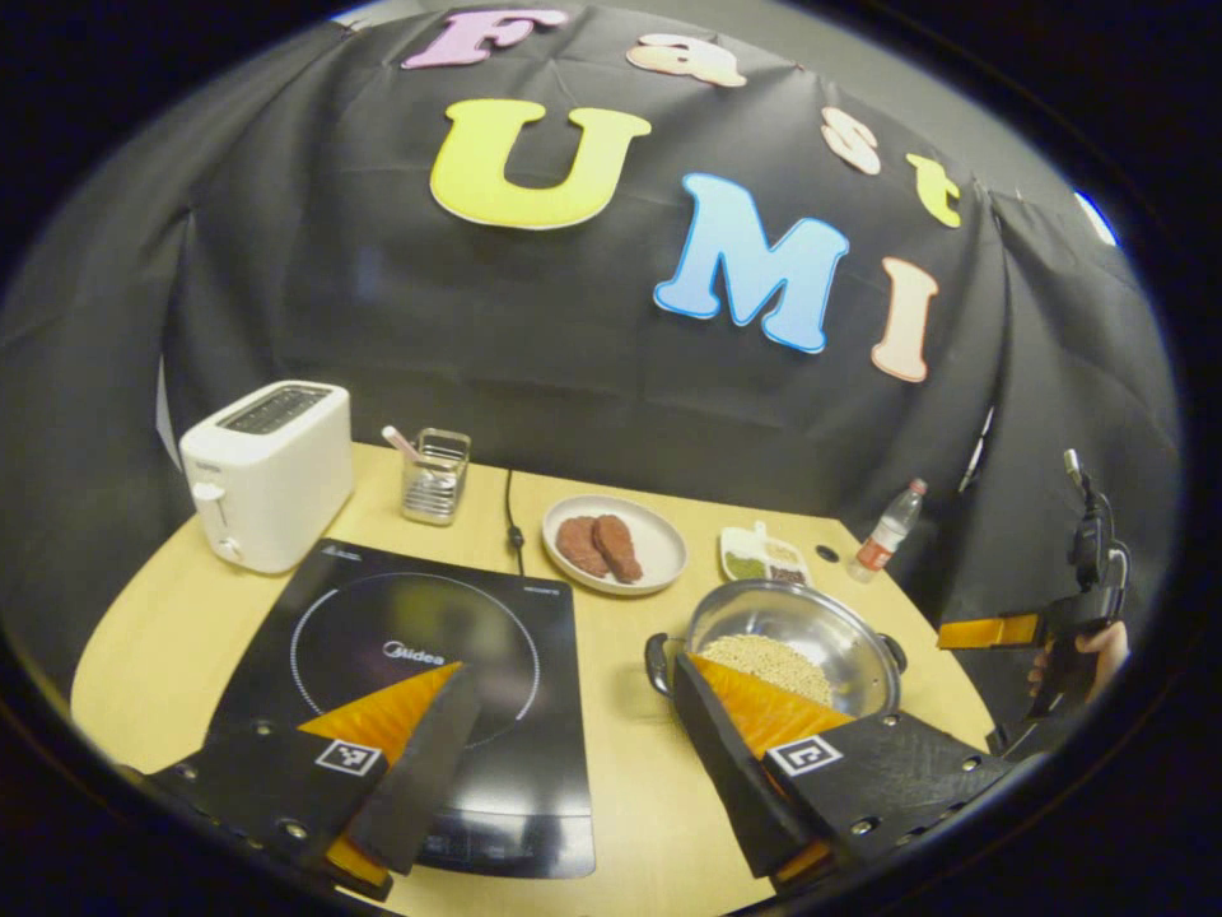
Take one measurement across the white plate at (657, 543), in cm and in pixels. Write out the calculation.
Real span ≈ 20.8 cm
Edge pixels: (542, 527), (684, 563)
Span in the image = √((684 - 542)² + (563 - 527)²) = 146 px
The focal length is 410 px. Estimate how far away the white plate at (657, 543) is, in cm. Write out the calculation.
Distance from the camera = focal length × real span / span in the image = 410 × 20.8 / 146 = 58.4 cm
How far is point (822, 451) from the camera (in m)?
0.783
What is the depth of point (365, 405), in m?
0.664
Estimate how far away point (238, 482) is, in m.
0.298
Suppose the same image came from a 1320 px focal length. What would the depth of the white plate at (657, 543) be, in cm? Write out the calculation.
Distance from the camera = focal length × real span / span in the image = 1320 × 20.8 / 146 = 188.1 cm
